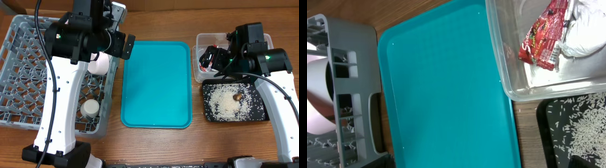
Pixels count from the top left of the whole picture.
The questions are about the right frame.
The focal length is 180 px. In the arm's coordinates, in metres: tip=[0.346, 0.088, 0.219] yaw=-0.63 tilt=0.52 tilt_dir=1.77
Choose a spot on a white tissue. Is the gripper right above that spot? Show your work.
White tissue: at (590, 25)
Going straight down, the gripper lands at: (533, 108)
Offset right in the image ~ 0.072 m
Offset up in the image ~ 0.115 m
Image right, in the arm's axes = (cos(yaw), sin(yaw)) = (cos(-0.63), sin(-0.63)) = (0.808, -0.589)
Image up, in the arm's axes = (-sin(yaw), cos(yaw)) = (0.589, 0.808)
Move = offset right * image right + offset up * image up = 0.072 * (0.808, -0.589) + 0.115 * (0.589, 0.808) = (0.126, 0.051) m
Target = tip + move = (0.346, 0.088) + (0.126, 0.051) = (0.472, 0.139) m
Distance to move = sqrt(0.126**2 + 0.051**2) = 0.136 m
Lined up (within 0.02 m)? 0.136 >= 0.02, so no
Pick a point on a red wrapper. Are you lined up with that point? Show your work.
Red wrapper: at (543, 36)
Going straight down, the gripper lands at: (533, 108)
Offset right in the image ~ 0.014 m
Offset up in the image ~ 0.112 m
Image right, in the arm's axes = (cos(yaw), sin(yaw)) = (cos(-0.63), sin(-0.63)) = (0.808, -0.589)
Image up, in the arm's axes = (-sin(yaw), cos(yaw)) = (0.589, 0.808)
Move = offset right * image right + offset up * image up = 0.014 * (0.808, -0.589) + 0.112 * (0.589, 0.808) = (0.077, 0.082) m
Target = tip + move = (0.346, 0.088) + (0.077, 0.082) = (0.423, 0.170) m
Distance to move = sqrt(0.077**2 + 0.082**2) = 0.112 m
Lined up (within 0.02 m)? 0.112 >= 0.02, so no
